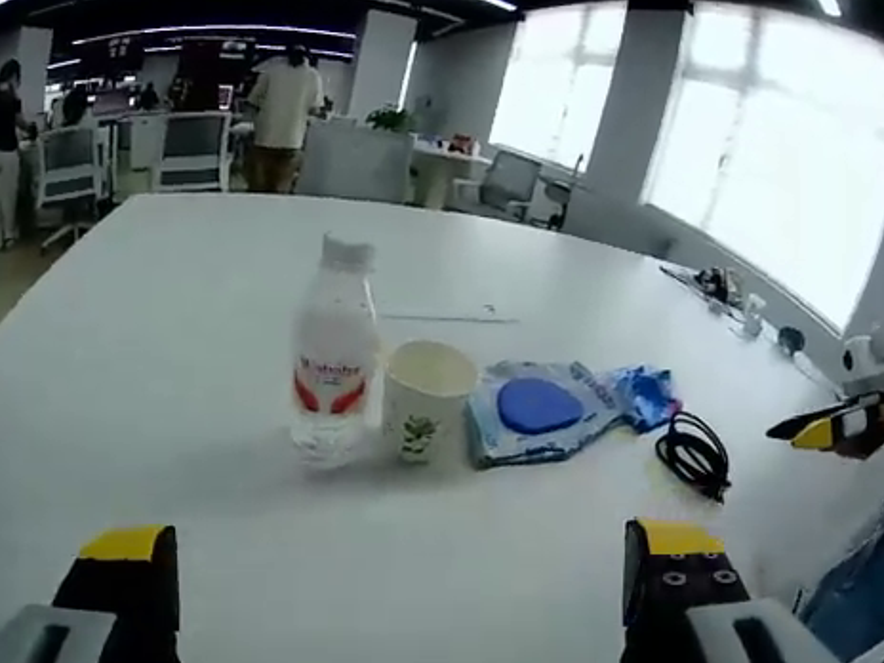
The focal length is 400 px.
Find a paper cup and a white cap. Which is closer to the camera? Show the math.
Paper cup: at (429, 376), depth ≈ 32.6 cm
White cap: at (347, 256), depth ≈ 21.6 cm
Comparison: 21.6 < 32.6
Answer: white cap
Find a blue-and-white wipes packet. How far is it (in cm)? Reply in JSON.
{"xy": [496, 446], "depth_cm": 34.1}
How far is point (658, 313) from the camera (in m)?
0.802
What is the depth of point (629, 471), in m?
0.353
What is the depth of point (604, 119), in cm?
250.6
